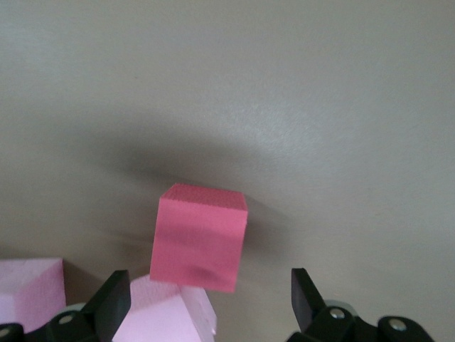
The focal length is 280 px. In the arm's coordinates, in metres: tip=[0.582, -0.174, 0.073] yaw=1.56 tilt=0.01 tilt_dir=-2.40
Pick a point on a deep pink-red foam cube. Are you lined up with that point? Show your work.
Deep pink-red foam cube: at (202, 236)
Spot straight below the gripper: (212, 263)
Gap right in the image ≈ -0.006 m
Gap up in the image ≈ 0.017 m
Image right, in the arm's axes = (cos(yaw), sin(yaw)) = (cos(1.56), sin(1.56)) = (0.011, 1.000)
Image up, in the arm's axes = (-sin(yaw), cos(yaw)) = (-1.000, 0.011)
Move = gap right × image right + gap up × image up = -0.006 × (0.011, 1.000) + 0.017 × (-1.000, 0.011) = (-0.017, -0.006) m
New position = tip + move = (0.582, -0.174) + (-0.017, -0.006) = (0.565, -0.180) m
Length of the move = √((-0.017)² + (-0.006)²) = 0.018 m
Lined up (within 0.02 m)? 0.018 < 0.02, so yes
